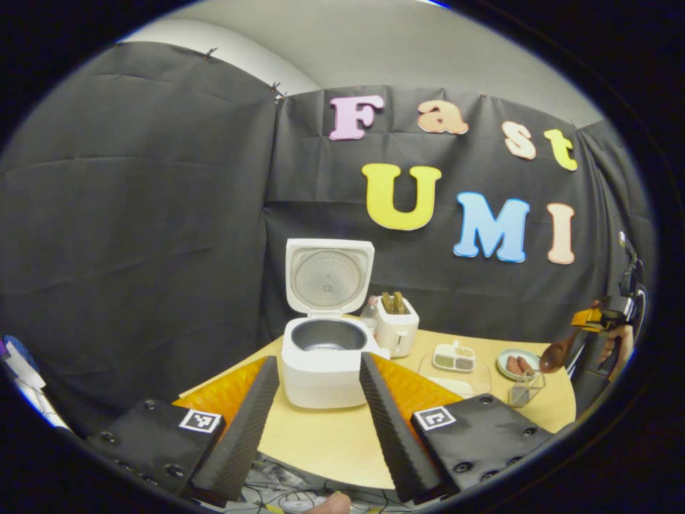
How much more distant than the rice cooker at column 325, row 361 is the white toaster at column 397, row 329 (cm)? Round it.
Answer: My estimate is 28 cm.
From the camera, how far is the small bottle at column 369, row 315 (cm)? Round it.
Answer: Around 77 cm.
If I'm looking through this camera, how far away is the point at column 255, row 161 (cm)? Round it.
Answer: The camera is 109 cm from the point at column 255, row 161.
